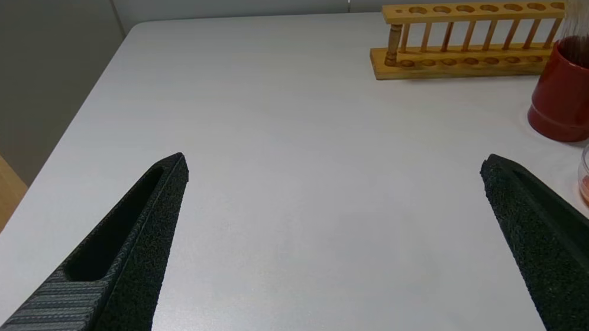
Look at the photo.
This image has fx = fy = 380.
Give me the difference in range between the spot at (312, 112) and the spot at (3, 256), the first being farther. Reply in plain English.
The distance from the camera to the spot at (312, 112) minus the distance to the spot at (3, 256) comes out to 12.0 cm.
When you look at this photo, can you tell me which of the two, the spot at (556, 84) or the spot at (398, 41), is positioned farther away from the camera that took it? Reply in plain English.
Of the pair the spot at (556, 84) and the spot at (398, 41), the one farther out is the spot at (398, 41).
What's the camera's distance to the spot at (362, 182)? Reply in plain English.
From the viewpoint of this photo, the spot at (362, 182) is 38.3 cm away.
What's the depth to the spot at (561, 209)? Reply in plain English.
From the viewpoint of this photo, the spot at (561, 209) is 9.3 cm away.
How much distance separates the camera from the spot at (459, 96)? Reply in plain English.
The camera is separated from the spot at (459, 96) by 47.3 cm.
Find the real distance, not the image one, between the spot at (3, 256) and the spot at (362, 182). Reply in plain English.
The actual distance between the spot at (3, 256) and the spot at (362, 182) is close to 34.0 cm.
